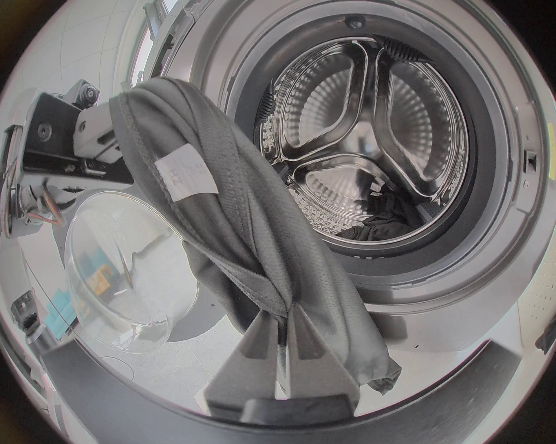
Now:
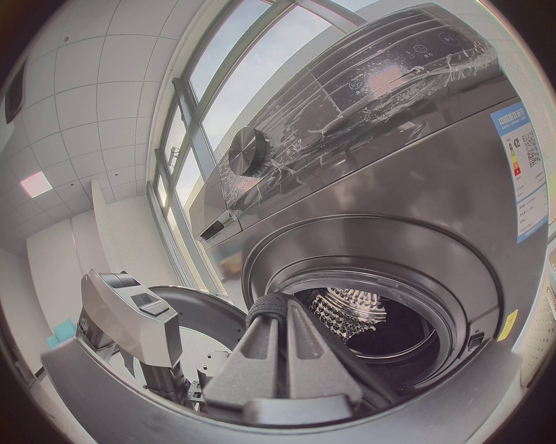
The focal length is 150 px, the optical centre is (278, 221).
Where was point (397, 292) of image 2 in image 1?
moved
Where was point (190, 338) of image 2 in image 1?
[120, 207]
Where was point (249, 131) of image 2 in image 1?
out of view
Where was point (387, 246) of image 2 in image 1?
out of view
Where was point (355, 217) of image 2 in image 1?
out of view
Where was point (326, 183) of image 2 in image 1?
out of view
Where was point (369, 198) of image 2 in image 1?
out of view
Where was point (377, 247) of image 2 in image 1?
out of view
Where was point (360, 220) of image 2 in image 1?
out of view
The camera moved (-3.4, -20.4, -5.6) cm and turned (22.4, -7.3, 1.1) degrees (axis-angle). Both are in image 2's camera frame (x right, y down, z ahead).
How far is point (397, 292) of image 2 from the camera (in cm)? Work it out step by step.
In image 1: it moved, so can't triangulate
Depth by eye ≈ 12.1 cm
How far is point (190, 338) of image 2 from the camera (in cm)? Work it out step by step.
In image 1: (120, 207)
Lens distortion: too large to triangulate
Depth by eye ≈ 25.0 cm
